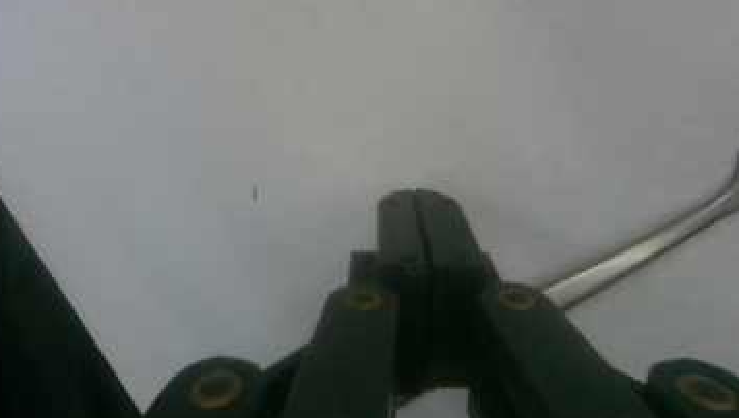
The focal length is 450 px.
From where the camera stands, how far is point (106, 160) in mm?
132

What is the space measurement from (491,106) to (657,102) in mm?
42

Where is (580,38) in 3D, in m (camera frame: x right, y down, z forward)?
(0.056, -0.045, 0.116)

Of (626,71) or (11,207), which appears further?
(11,207)

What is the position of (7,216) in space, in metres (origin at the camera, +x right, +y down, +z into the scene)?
(-0.113, 0.002, 0.141)

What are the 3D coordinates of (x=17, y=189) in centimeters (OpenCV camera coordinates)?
(-10.6, -0.6, 13.5)

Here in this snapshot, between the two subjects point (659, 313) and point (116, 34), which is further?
point (116, 34)

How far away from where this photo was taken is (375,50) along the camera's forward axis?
123 millimetres

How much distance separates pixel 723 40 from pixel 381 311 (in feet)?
0.375

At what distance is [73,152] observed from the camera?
5.24 inches

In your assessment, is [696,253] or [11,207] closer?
[696,253]

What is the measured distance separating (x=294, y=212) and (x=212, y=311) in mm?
36

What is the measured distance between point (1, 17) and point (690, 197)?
20.5cm

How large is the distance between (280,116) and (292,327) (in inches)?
2.29

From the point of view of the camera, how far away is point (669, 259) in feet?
0.364

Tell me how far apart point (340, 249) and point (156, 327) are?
5.7 centimetres

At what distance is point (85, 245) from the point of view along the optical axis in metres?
0.131

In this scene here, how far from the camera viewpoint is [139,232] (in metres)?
0.129

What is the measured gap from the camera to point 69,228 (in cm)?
13.2

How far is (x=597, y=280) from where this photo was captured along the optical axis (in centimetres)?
11.1

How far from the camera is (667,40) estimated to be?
0.371ft
